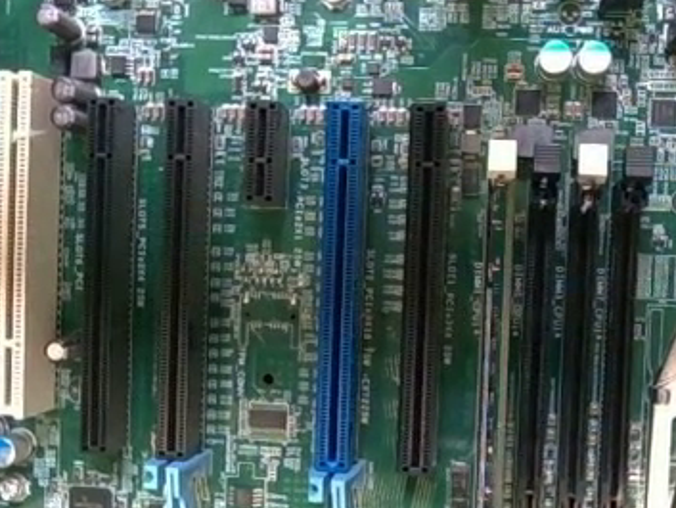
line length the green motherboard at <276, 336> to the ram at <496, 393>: 58 mm.
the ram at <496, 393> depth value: 183 mm.
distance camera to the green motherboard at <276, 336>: 198 mm.
